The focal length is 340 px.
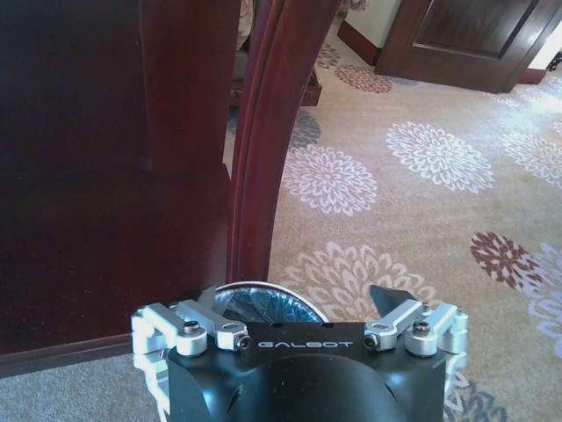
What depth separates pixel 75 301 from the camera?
0.59 m

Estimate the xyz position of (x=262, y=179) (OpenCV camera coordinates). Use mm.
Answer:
(-20, -47, 487)

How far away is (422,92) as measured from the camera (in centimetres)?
170.9

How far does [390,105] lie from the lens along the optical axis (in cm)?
153.3

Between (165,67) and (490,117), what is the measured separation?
5.323 ft

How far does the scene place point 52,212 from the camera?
699 mm

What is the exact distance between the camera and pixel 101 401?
1.823 feet

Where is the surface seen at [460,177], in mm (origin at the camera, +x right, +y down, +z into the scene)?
(665, -131, 1238)

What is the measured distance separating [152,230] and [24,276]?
0.23 metres

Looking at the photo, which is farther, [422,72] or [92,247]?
[422,72]

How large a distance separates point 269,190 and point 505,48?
1927 millimetres

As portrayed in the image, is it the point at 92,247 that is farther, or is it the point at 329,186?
the point at 329,186

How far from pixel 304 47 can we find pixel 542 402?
33.25 inches

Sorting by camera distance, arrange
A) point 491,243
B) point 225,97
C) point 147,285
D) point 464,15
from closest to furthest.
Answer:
1. point 147,285
2. point 225,97
3. point 491,243
4. point 464,15

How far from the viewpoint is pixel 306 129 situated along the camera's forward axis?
124.3cm

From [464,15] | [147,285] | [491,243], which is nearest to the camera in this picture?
[147,285]

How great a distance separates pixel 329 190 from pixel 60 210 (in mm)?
696

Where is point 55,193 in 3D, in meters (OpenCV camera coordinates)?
(-0.474, -0.041, 0.729)

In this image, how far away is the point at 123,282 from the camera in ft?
2.07

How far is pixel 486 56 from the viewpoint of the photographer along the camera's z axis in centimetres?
177.3

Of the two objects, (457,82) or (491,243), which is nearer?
(491,243)

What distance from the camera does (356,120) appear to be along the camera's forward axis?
53.63 inches

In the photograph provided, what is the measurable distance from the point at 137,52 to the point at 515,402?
3.363ft
